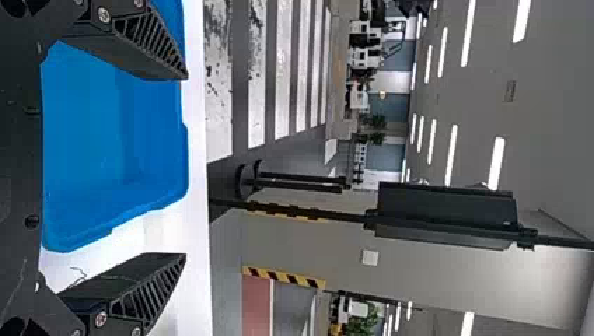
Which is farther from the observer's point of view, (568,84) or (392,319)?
(392,319)

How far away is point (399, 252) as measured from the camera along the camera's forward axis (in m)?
2.451

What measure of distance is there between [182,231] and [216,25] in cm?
182.7

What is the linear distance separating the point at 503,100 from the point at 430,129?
14.388 ft

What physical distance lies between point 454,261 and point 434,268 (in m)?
0.157

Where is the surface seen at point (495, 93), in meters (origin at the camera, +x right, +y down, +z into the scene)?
(2.809, -1.050, 4.267)

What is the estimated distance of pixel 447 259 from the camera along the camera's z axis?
2.365m

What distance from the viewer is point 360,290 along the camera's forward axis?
2.588 metres

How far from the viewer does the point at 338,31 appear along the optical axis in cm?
668.0

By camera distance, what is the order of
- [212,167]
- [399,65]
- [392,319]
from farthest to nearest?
[399,65] → [392,319] → [212,167]

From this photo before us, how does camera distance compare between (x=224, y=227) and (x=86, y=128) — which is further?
(x=224, y=227)

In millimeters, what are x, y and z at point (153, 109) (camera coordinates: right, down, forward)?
(-228, -91, 479)

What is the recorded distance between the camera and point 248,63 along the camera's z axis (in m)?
2.617

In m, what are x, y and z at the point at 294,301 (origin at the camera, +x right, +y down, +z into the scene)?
(-0.041, 2.261, 5.058)

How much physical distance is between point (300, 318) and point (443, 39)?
7390 millimetres

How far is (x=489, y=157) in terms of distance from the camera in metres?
4.208

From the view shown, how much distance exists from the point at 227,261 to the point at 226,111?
1243mm

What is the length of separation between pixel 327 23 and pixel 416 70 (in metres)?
6.862

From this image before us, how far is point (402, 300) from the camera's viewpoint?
8.229ft

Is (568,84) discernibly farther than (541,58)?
No

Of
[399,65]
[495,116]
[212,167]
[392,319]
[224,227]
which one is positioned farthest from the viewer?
[399,65]

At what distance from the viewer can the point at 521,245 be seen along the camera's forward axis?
1.520m

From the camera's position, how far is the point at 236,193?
2637mm
